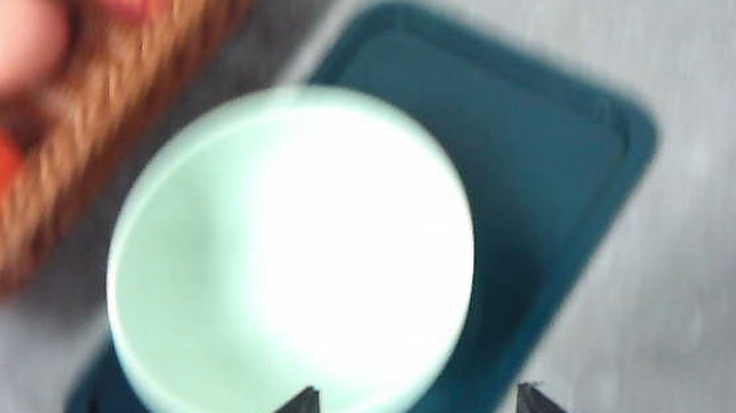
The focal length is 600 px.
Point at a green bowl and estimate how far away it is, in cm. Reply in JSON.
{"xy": [292, 241], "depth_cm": 26.6}
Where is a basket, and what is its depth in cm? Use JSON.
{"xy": [127, 69], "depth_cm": 24.4}
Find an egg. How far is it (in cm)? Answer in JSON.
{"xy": [23, 12], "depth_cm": 29.2}
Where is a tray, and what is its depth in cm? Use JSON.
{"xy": [547, 148], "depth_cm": 27.6}
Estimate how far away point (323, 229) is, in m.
0.265
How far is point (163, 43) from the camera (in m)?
0.247
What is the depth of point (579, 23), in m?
0.295
